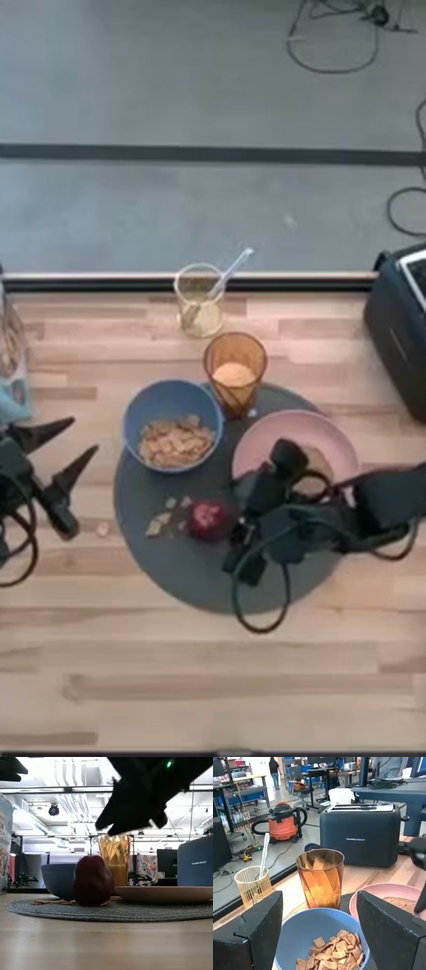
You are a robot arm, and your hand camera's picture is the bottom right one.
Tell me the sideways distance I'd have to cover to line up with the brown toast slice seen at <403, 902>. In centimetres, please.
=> right by 22.5
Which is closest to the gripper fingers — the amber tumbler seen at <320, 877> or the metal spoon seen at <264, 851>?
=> amber tumbler
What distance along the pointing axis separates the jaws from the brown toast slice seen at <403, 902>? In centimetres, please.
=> 29.7
